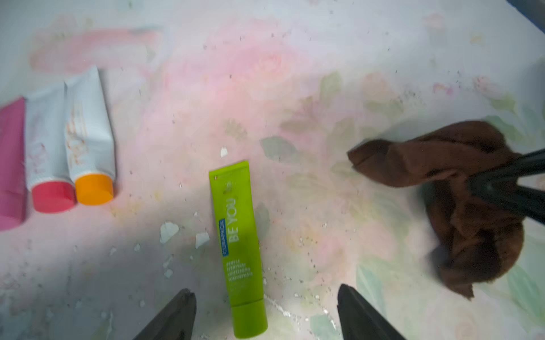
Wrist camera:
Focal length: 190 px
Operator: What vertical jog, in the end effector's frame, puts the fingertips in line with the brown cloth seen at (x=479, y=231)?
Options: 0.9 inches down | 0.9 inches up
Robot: 0.9 inches down
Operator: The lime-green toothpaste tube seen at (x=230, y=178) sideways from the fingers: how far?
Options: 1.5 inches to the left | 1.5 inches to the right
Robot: 1.5 inches to the left
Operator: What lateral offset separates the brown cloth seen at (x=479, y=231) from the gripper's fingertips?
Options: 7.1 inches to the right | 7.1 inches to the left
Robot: 7.1 inches to the right
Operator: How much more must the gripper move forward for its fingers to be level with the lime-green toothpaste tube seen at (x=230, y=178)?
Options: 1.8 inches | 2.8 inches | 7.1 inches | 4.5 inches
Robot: 4.5 inches
